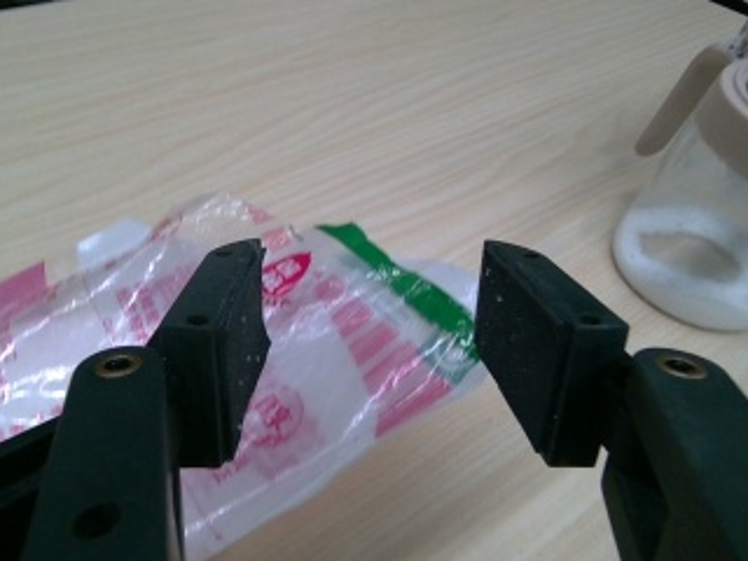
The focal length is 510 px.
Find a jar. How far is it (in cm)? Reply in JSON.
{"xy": [744, 223], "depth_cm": 19.4}
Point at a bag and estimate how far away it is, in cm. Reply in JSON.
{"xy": [19, 351], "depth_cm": 15.3}
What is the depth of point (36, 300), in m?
0.170
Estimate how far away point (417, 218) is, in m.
0.271
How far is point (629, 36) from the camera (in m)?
0.431
